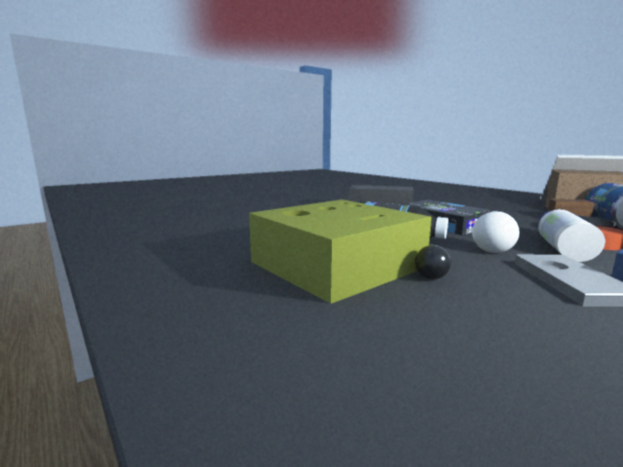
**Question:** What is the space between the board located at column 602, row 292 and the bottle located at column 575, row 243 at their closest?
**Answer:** around 1.7 centimeters

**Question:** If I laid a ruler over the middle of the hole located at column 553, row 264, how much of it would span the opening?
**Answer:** around 3.1 centimeters

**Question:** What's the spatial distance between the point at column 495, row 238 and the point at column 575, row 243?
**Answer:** around 10.1 centimeters

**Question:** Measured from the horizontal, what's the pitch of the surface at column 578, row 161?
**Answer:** around 43°

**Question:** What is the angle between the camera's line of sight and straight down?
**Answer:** around 75°

